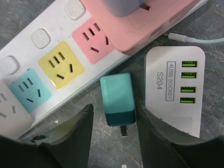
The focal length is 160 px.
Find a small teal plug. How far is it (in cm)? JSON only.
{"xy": [117, 98], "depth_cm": 13.6}
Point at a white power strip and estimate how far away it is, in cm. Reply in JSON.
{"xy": [5, 66], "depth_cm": 15.3}
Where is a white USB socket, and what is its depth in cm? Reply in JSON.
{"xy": [175, 88], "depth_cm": 13.7}
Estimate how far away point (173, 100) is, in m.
0.139
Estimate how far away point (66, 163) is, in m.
0.071
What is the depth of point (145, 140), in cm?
10.2
